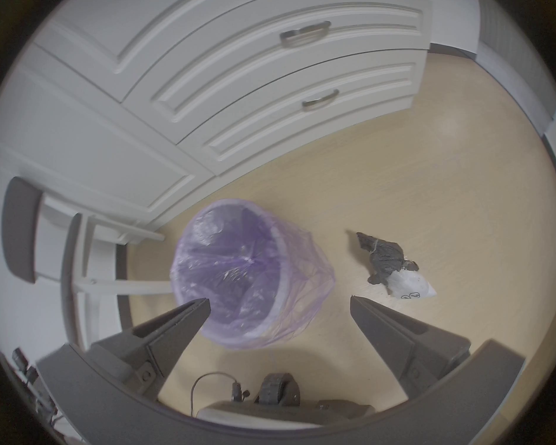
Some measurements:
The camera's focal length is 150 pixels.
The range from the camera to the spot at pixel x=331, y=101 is 13.7 inches.
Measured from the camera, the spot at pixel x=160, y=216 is 23.7 inches away.
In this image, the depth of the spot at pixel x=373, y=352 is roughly 11.2 inches.
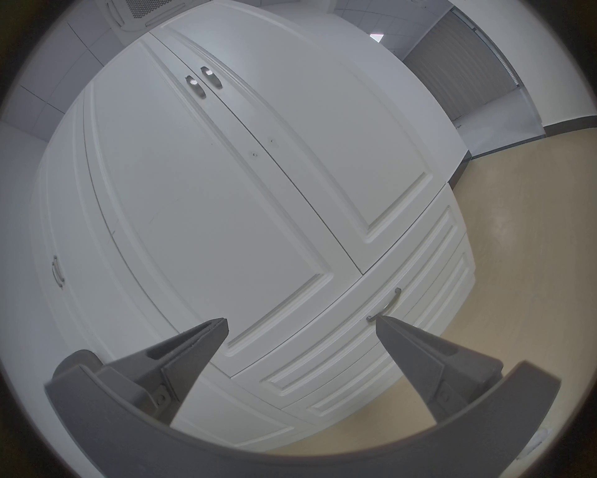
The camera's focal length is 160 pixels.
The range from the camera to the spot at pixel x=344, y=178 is 12.5 inches.
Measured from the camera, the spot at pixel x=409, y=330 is 2.4 inches away.
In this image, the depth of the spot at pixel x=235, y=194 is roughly 11.4 inches.
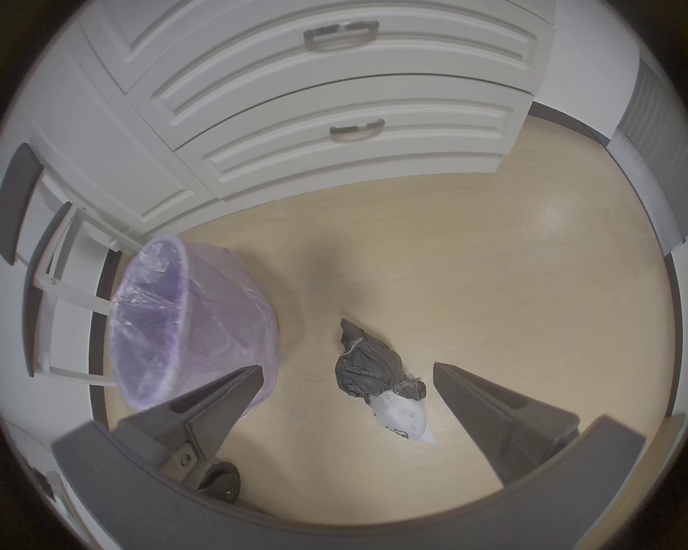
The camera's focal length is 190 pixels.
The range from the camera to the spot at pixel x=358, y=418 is 11.2 inches.
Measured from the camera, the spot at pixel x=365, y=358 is 8.9 inches away.
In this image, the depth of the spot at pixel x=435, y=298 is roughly 13.2 inches.
